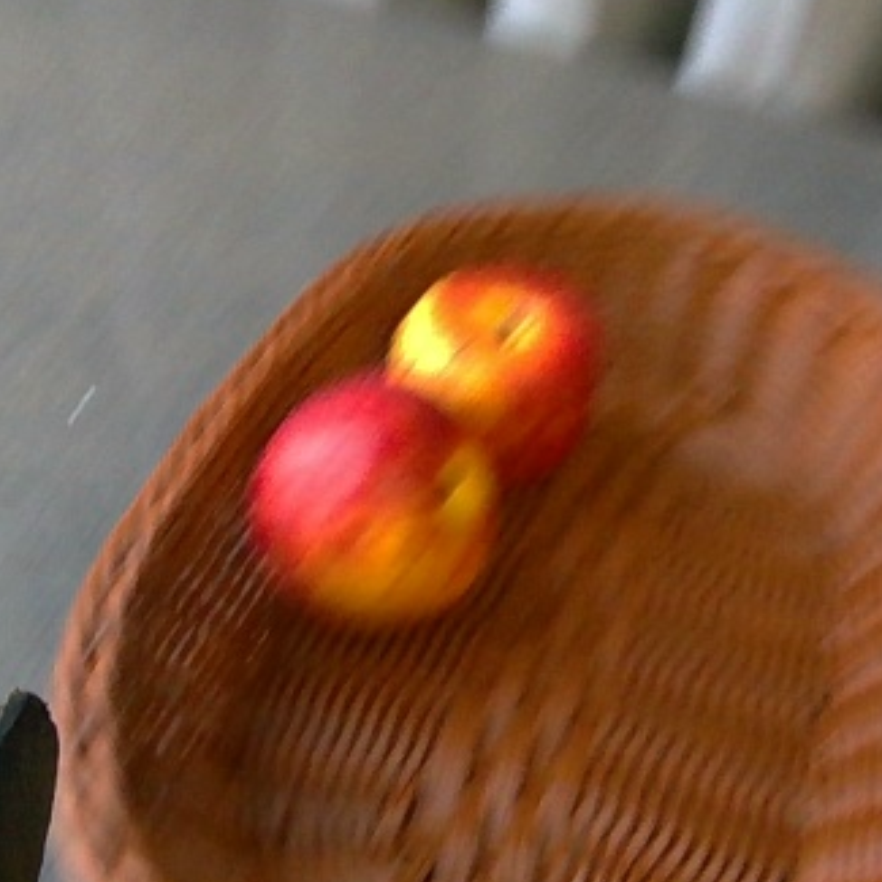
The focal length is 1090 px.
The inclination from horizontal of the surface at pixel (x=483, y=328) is 7 deg.
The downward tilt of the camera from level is 44 deg.
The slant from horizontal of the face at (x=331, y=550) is 62 deg.
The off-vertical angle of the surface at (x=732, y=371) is 23 deg.
